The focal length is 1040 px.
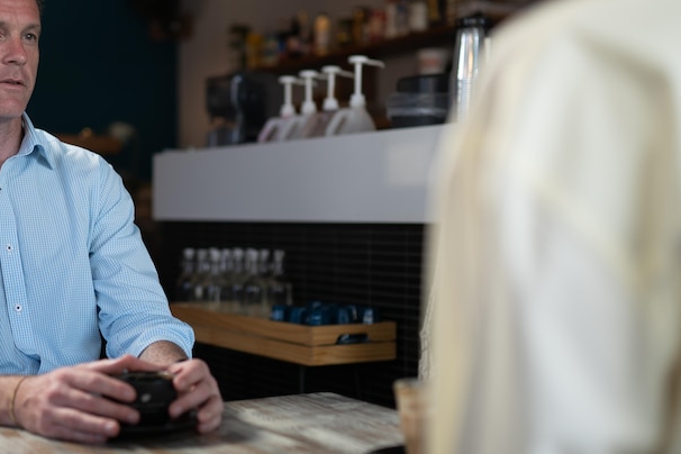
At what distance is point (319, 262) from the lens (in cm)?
320

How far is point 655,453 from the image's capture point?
2.27 ft

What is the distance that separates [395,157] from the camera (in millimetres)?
2809

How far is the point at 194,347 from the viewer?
3.59 m

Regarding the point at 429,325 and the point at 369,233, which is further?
the point at 369,233

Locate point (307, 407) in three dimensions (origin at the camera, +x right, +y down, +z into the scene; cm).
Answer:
(-5, 27, 153)

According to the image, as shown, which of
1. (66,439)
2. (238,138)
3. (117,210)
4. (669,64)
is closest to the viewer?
(669,64)

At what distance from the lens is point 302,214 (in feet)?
10.5

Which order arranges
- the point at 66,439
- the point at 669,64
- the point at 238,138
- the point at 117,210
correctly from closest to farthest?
the point at 669,64 → the point at 66,439 → the point at 117,210 → the point at 238,138

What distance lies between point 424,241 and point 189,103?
5.74m

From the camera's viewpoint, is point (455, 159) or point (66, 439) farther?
point (66, 439)

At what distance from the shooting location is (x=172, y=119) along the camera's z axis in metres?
8.38

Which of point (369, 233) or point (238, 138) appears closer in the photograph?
point (369, 233)

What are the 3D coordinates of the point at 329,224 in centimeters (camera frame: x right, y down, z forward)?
(-3, -1, 315)

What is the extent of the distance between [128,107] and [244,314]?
5.31m

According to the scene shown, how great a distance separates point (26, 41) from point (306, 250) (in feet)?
4.43

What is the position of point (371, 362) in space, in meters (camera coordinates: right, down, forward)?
(0.08, 0.37, 2.85)

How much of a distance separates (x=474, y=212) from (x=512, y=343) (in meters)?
0.09

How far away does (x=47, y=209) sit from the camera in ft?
6.64

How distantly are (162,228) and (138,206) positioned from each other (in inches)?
34.9

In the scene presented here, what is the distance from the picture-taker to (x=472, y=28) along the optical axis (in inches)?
101

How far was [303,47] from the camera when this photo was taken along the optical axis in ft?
22.0

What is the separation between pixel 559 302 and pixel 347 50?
571 centimetres
